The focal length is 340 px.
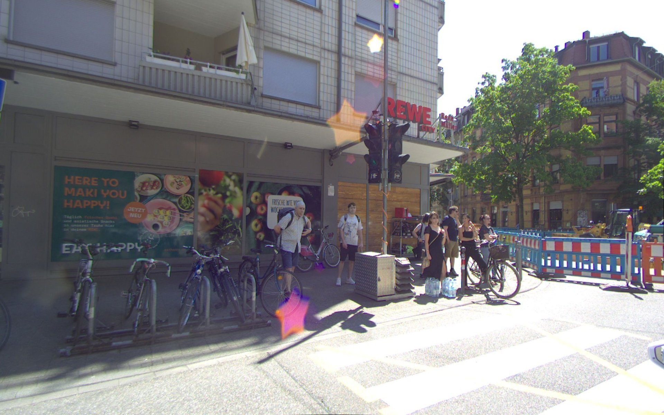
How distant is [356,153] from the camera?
1113 cm

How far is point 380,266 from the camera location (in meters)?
6.25

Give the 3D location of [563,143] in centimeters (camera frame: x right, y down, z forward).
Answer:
(1966, -551, 2918)

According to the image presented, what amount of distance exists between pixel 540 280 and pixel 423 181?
5314mm

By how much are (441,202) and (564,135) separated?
30754mm

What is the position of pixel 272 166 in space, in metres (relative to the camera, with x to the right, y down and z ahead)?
(-1.76, -1.18, 9.62)

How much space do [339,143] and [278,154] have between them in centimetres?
180

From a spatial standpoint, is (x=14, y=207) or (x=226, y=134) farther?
(x=226, y=134)

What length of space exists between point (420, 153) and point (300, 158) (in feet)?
13.9

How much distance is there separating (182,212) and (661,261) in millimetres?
16736

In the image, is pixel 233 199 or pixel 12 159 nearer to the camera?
pixel 12 159

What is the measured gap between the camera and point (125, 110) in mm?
7284

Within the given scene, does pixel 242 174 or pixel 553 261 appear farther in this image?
pixel 553 261

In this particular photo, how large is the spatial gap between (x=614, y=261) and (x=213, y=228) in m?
13.7

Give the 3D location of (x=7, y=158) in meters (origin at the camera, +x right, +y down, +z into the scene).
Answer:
(-6.51, -0.99, 6.78)

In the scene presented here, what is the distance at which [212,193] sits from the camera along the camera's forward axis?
8.80 m

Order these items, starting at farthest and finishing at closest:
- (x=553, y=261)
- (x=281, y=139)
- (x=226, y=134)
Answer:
(x=553, y=261), (x=281, y=139), (x=226, y=134)

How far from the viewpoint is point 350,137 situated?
956cm

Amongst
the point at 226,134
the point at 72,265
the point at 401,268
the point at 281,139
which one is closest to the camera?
the point at 401,268

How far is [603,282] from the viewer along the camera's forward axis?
8.29m

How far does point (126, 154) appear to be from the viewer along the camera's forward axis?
25.6 ft

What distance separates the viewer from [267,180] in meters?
9.51

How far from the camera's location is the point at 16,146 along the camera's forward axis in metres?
6.85
